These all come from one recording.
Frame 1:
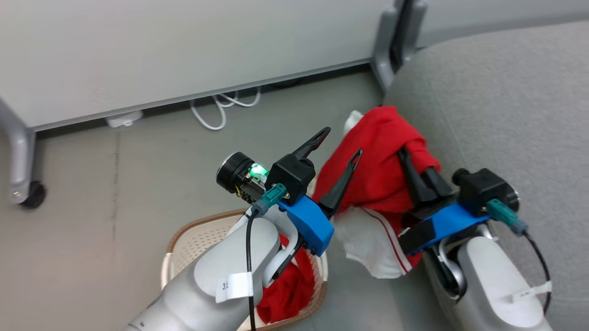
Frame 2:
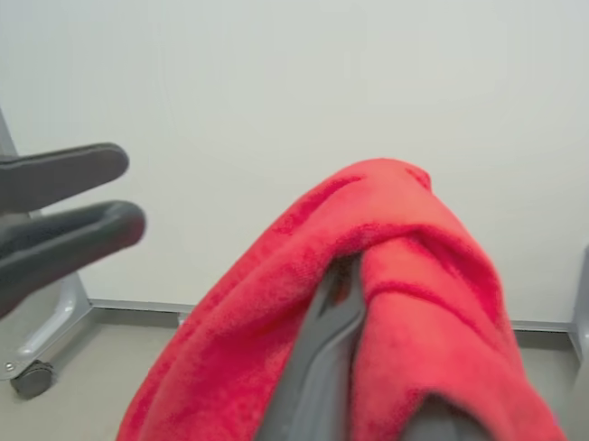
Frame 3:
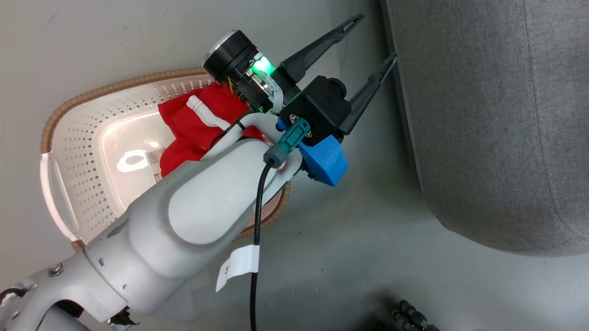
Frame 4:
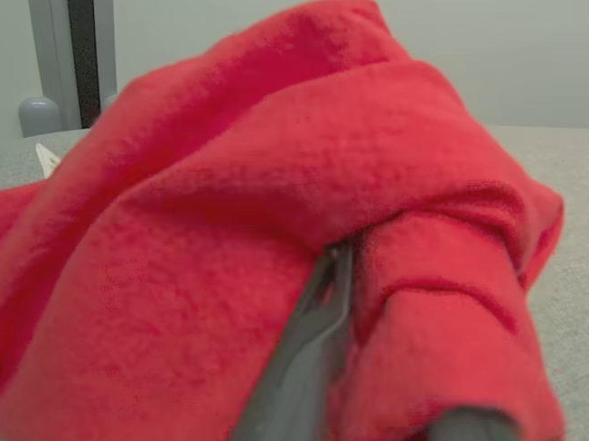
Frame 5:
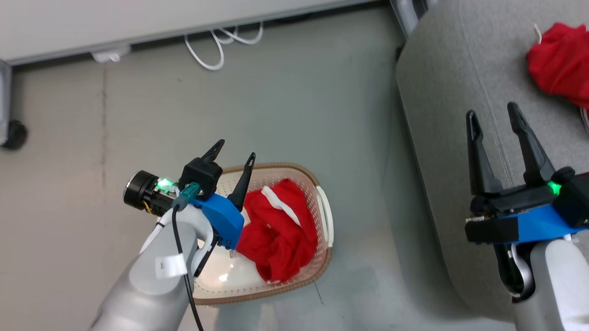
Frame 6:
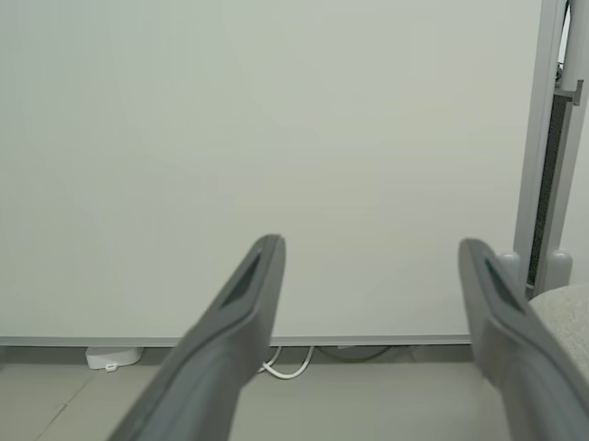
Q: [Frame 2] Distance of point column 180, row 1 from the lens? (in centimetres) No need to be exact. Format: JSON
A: {"value_cm": 64}
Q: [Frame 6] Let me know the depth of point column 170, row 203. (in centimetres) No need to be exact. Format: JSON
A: {"value_cm": 73}
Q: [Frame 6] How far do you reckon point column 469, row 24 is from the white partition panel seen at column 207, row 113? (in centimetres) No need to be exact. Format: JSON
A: {"value_cm": 38}
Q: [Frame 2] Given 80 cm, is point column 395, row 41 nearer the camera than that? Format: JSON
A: {"value": true}
